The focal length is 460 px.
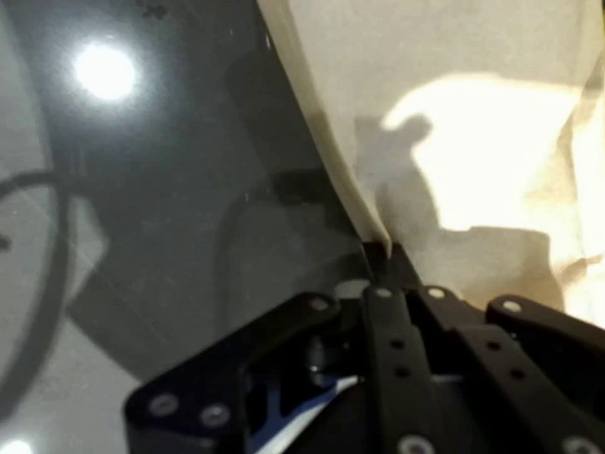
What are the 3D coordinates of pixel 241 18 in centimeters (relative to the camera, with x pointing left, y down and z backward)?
(2.4, -8.3, -18.5)

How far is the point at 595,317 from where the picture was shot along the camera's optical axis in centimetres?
19.4

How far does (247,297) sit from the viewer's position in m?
0.210

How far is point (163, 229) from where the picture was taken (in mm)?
201

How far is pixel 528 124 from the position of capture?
0.575 feet

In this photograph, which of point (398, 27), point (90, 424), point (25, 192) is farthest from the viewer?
point (90, 424)

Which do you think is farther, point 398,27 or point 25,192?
point 25,192

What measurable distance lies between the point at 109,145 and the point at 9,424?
0.139 meters

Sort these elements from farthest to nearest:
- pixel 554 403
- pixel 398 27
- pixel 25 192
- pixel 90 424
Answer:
pixel 90 424 → pixel 25 192 → pixel 398 27 → pixel 554 403

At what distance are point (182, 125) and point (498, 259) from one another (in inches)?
5.48

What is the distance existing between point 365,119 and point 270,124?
4.3cm

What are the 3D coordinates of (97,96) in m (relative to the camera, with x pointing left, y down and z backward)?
(0.083, -0.053, -0.187)

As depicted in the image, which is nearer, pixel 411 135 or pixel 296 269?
pixel 411 135

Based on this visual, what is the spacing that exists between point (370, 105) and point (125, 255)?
0.121 meters

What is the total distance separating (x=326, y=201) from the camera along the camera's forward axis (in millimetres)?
203

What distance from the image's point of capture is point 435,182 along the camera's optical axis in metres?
0.179

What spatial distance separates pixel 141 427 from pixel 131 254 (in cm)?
13.4

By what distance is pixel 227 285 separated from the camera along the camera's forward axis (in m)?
0.208

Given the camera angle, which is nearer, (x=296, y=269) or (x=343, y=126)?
(x=343, y=126)

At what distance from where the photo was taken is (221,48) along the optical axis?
0.614 feet

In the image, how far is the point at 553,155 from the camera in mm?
179

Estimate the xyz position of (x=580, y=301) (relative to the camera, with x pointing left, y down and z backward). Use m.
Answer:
(-0.114, 0.030, -0.189)

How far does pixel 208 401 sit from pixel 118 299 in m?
0.135
